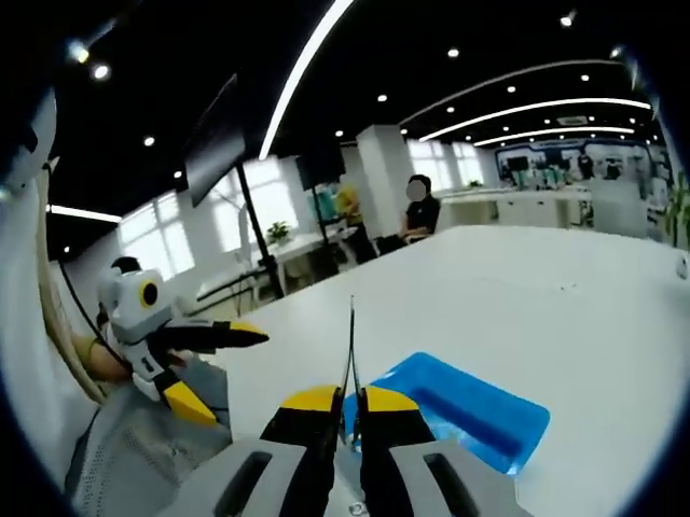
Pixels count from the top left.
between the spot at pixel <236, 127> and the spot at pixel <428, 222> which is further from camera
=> The spot at pixel <428, 222>, by depth.
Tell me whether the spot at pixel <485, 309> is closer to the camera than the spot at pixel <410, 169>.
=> Yes
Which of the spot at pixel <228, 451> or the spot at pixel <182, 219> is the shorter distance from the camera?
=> That's the spot at pixel <228, 451>.
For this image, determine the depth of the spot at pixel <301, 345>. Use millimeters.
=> The camera is 427 millimeters from the spot at pixel <301, 345>.
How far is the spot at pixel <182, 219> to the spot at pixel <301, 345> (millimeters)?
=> Roughly 4308 millimeters.
